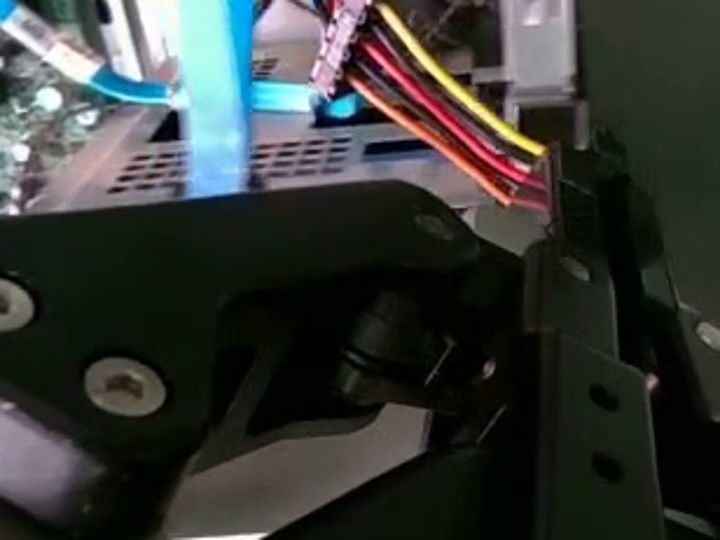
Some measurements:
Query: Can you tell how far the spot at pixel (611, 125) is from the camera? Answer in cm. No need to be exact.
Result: 17
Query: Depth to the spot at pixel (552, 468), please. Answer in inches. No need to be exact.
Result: 3
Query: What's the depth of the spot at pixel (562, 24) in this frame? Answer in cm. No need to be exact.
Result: 16
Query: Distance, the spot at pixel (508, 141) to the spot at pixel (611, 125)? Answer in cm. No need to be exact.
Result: 2
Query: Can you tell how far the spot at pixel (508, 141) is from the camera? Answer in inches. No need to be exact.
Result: 6
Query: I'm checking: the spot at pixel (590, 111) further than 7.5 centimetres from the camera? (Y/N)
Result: Y
